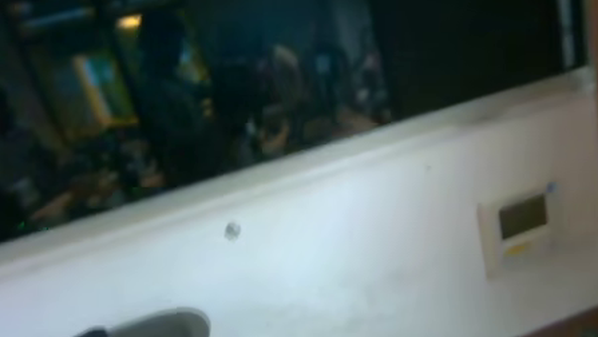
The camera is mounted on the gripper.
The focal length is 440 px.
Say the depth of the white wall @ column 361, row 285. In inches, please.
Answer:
24.1
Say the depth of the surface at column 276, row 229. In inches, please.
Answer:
22.7
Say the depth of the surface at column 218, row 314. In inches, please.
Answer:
23.3
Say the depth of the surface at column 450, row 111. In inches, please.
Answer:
24.5
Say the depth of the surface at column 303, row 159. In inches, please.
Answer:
23.7
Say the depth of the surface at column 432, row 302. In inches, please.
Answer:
24.9
